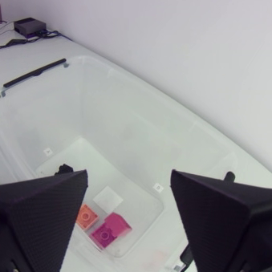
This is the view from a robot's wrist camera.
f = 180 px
> Checking: how far is the container @ (147,112) from the point at (227,155), in cm? Format: JSON
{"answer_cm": 12.0}
> What's the distance to the container @ (147,112) from the camera position, in cm? Format: JSON
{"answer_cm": 24.8}
> What distance is the point at (171,119) from the camera at, in cm? Format: JSON
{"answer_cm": 22.8}
> which one closer to camera, the point at (156,243) or the point at (233,58)? Format: JSON
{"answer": "point at (156,243)"}
> Quick one: how much further out is the point at (112,139) than the point at (122,81), in cm? Format: JSON
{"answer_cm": 7.1}
> Quick one: depth of the point at (246,68), in cm? Format: JSON
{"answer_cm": 36.3}
> How long would a straight line from the point at (233,58) to the point at (122,81) be, in cm? Format: JSON
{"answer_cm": 30.5}
> Give the depth of the point at (227,155) relative to the camera. Report lengths in cm. Format: JSON
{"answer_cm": 19.3}
